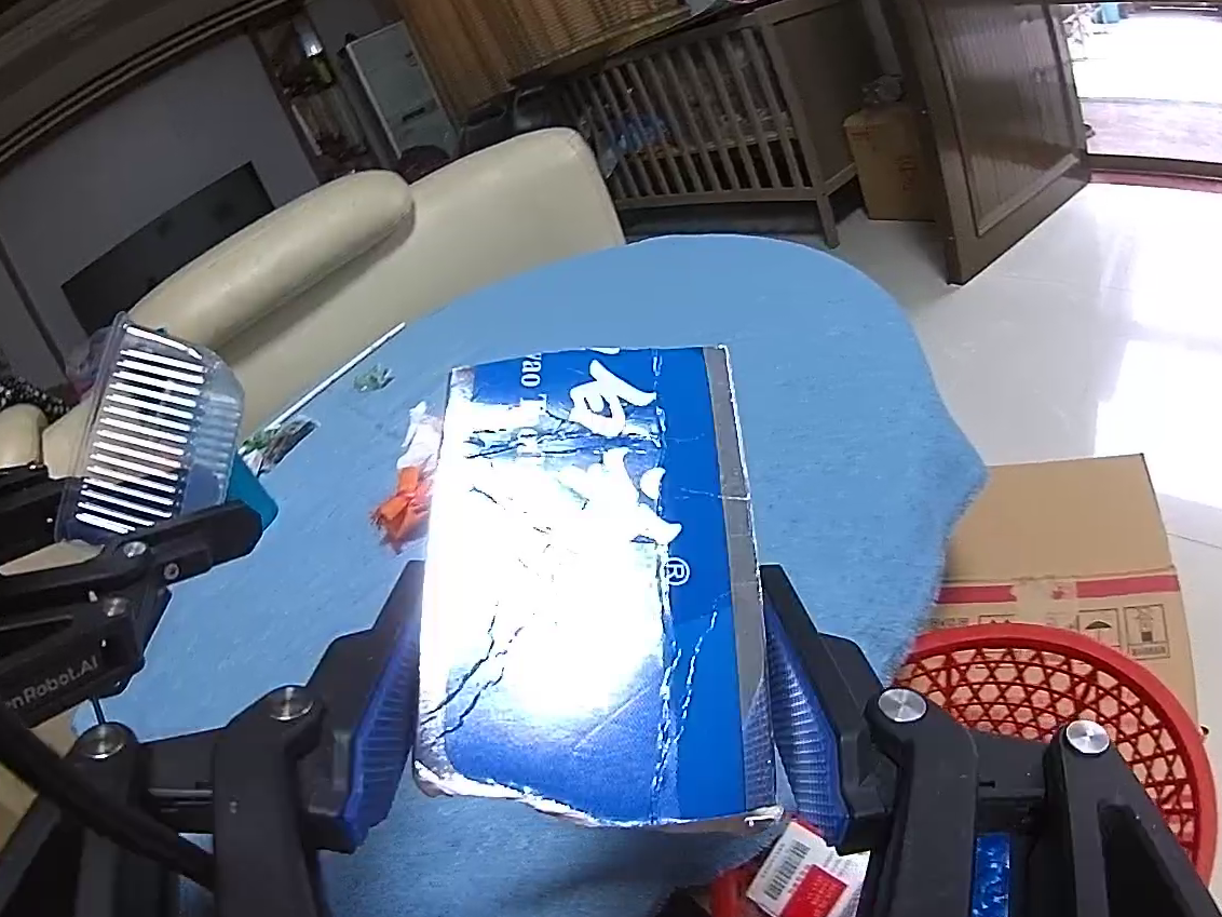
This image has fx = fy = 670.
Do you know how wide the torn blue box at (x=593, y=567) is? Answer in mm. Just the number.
55
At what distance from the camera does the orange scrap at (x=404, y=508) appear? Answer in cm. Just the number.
48.4
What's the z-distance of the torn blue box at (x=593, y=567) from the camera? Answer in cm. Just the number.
10.6
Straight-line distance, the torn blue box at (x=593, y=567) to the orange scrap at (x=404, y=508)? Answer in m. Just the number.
0.407
